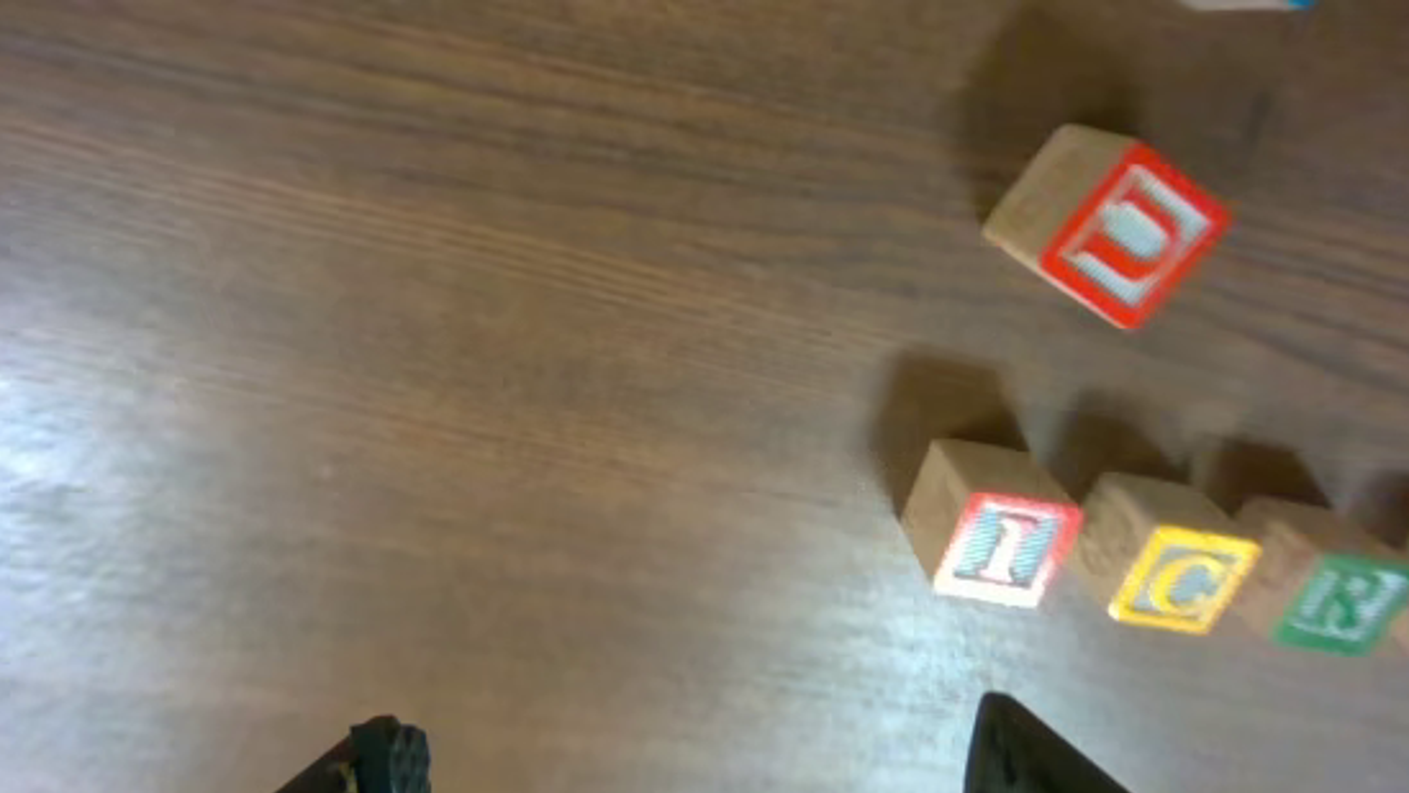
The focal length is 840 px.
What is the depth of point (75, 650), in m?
0.251
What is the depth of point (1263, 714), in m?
0.281
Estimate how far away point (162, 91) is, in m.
0.179
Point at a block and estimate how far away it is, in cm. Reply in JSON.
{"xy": [1104, 219], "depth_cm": 16.9}
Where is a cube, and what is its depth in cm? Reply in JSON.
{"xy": [1330, 586], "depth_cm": 21.7}
